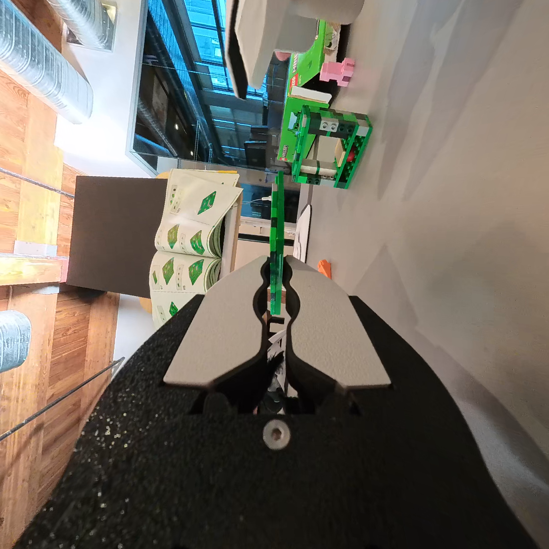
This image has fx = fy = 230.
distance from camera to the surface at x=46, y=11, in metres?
2.399 m or so.

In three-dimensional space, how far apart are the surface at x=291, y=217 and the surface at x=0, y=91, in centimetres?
Roughly 351.2 cm.

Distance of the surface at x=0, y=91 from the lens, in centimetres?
Approximately 218.2 cm.

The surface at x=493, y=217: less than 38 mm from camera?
no

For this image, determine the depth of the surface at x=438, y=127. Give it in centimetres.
Somewhere near 12.7 cm.

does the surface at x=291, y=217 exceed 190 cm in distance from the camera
yes

